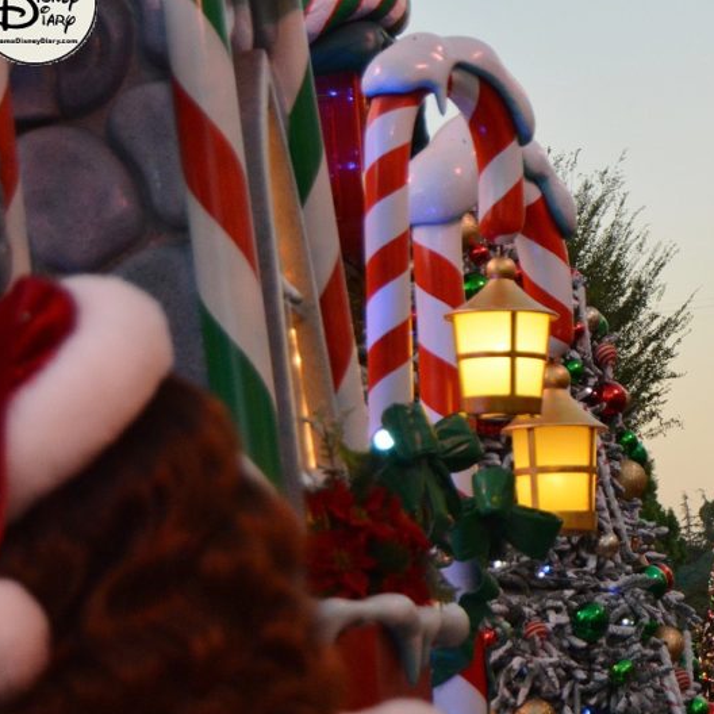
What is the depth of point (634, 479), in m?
11.320
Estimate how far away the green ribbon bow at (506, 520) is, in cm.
711.7
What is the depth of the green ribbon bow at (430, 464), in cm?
592.6
